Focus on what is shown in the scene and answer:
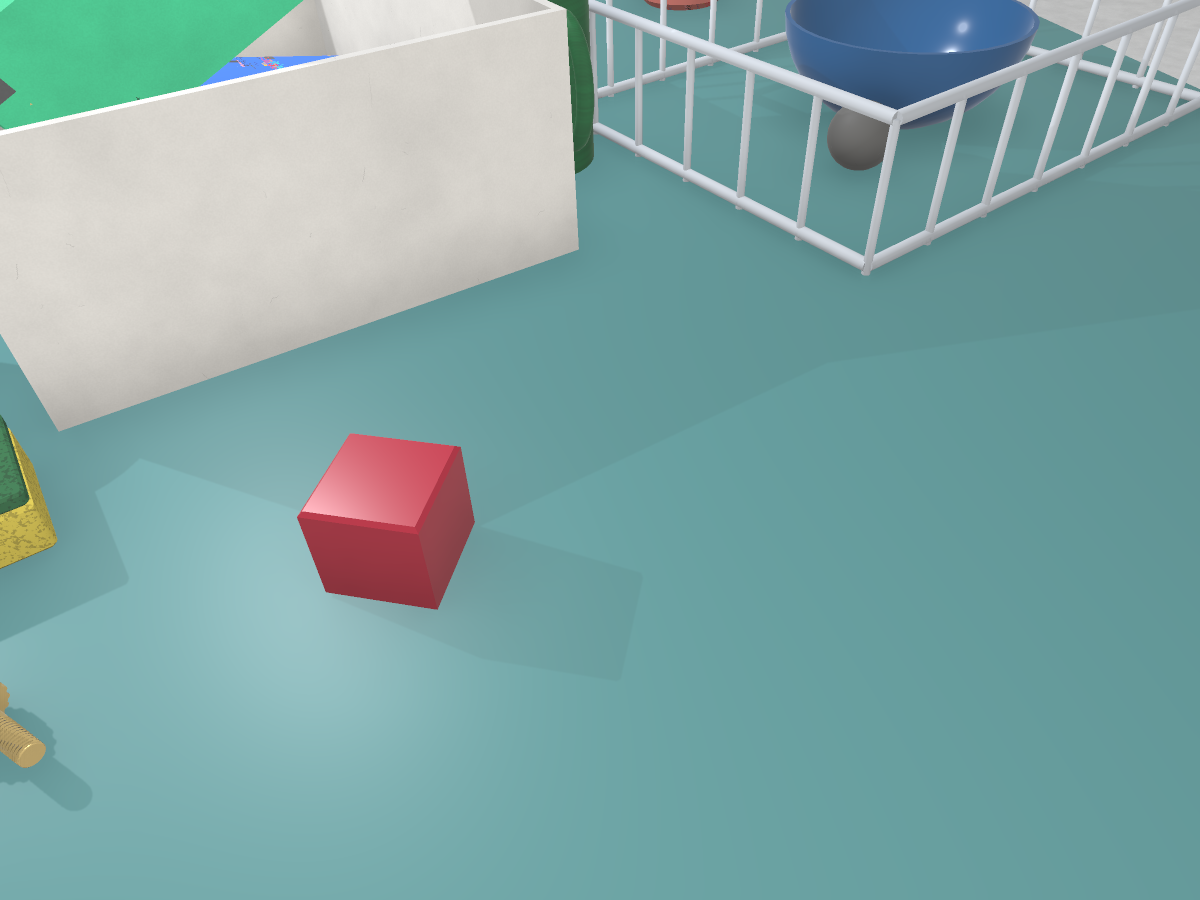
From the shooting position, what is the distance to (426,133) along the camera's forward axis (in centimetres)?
38.5

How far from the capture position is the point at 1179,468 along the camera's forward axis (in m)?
0.33

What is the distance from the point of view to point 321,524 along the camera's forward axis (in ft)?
0.90

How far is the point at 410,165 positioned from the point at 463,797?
271mm

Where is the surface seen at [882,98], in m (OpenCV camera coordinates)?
(0.171, -0.213, 0.528)

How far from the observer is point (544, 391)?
0.38 m

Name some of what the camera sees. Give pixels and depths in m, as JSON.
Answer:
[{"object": "cube", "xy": [389, 520], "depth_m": 0.269}, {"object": "bolt", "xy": [17, 737], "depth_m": 0.248}]

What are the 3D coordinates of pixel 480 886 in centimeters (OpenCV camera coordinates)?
(-3.1, 11.4, 22.7)

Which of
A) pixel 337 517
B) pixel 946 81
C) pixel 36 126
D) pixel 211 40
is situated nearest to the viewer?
pixel 337 517

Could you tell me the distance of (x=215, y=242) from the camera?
1.183 ft

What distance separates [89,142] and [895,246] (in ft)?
1.18

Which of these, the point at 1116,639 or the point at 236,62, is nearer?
the point at 1116,639

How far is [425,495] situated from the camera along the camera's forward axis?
10.89 inches

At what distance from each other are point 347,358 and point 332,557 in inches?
5.66

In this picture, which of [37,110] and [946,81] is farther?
[946,81]

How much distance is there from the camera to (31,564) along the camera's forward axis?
1.030ft

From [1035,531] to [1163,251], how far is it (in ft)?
0.77

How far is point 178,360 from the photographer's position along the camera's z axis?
0.38 m
